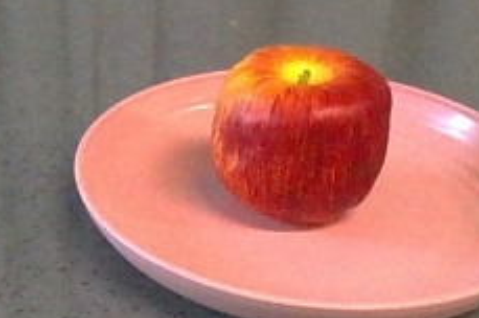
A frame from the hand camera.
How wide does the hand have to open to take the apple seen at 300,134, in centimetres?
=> 6.8 centimetres
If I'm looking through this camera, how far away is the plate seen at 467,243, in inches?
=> 13.1 inches
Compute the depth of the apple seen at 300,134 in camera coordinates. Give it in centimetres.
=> 30.7 centimetres
